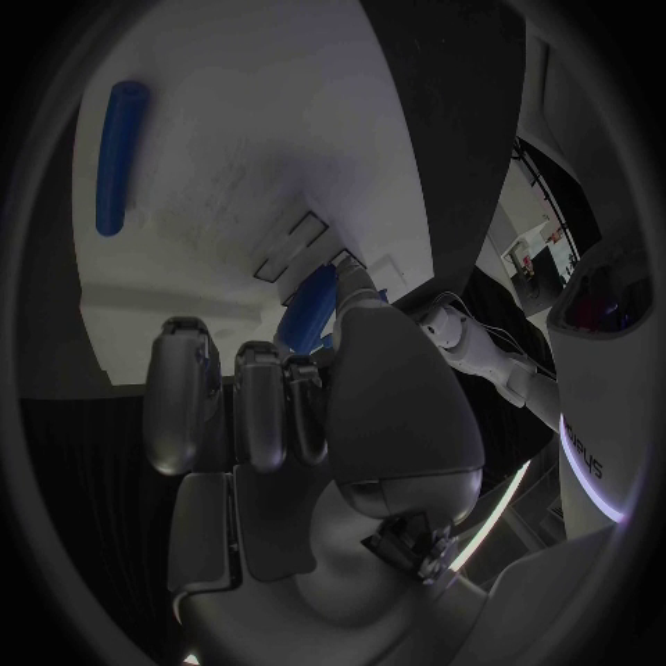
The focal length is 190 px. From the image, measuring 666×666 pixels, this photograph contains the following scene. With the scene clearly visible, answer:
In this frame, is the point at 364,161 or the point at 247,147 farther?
the point at 364,161

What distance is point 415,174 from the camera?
10.0 cm

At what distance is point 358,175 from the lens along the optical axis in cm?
9.2

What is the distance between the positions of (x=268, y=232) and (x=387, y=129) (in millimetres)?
83

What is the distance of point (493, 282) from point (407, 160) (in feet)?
4.670

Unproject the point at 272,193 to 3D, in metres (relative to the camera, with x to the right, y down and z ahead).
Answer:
(-0.029, -0.058, 0.085)

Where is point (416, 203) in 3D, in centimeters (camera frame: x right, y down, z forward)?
(7.0, -8.2, 12.5)

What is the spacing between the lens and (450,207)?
0.140 metres

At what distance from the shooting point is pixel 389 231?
14.4 centimetres

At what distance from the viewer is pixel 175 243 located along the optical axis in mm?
79

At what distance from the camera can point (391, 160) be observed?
0.290 ft

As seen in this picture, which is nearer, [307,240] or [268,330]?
[307,240]

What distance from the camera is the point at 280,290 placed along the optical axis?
5.55 inches

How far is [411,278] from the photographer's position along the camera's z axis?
251 mm

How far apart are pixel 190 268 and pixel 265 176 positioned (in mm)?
68

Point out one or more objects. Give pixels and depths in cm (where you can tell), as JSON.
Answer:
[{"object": "task board", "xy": [236, 182], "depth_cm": 7.2}, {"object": "blue cylinder", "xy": [118, 154]}]

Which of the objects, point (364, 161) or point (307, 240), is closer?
point (364, 161)

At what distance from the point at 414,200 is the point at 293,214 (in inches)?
3.67
